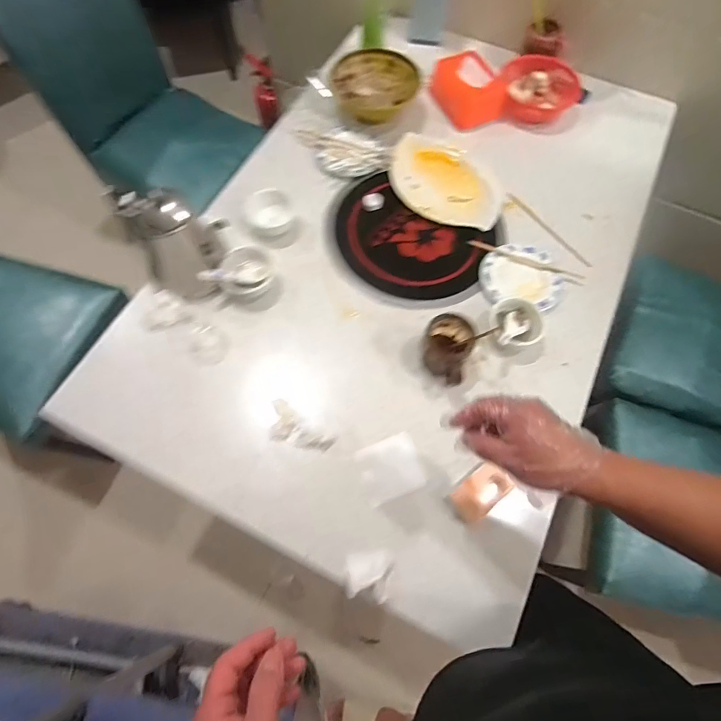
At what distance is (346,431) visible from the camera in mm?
709

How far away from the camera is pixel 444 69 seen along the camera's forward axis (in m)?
0.949

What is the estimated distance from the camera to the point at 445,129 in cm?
95.1

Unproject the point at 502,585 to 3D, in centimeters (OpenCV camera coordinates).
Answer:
(20.3, 32.3, 62.2)

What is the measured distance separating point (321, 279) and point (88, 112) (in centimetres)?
94.6

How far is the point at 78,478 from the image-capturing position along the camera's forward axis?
132.4 centimetres

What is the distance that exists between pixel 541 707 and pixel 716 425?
97.3cm

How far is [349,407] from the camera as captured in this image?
72.3 cm

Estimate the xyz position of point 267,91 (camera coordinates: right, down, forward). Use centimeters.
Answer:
(-32.5, -93.8, 150.7)

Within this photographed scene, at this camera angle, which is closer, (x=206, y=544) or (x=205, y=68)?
(x=206, y=544)

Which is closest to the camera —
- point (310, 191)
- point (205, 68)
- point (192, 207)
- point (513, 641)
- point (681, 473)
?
point (681, 473)

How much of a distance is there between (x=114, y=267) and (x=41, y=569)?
3.425 feet

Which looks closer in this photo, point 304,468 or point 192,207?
point 304,468

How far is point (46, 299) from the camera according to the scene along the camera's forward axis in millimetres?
1219

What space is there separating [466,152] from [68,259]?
1.387 m

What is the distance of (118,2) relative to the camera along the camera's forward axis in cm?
120.6

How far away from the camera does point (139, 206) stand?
0.676 m

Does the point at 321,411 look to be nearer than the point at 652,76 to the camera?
Yes

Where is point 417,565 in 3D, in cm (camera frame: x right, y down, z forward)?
(8.3, 30.0, 63.3)

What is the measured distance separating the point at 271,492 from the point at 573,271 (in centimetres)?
69.5

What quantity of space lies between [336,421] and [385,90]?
706 millimetres

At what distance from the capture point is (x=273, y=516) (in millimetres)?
650

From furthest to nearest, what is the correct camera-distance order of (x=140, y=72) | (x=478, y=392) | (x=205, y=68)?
(x=205, y=68) > (x=140, y=72) > (x=478, y=392)
